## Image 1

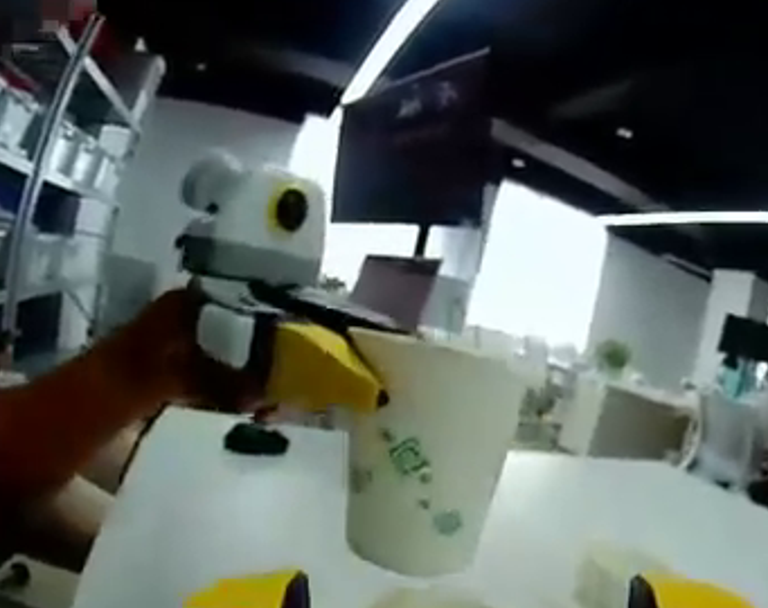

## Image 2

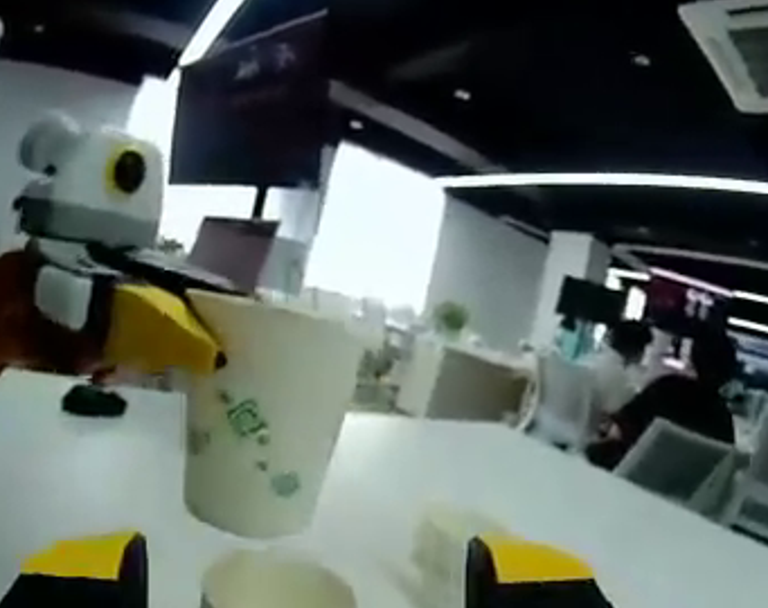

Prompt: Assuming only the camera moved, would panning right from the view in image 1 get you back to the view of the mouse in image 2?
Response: Yes

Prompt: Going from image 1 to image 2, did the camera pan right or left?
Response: Right

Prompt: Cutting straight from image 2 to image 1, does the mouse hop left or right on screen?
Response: Right

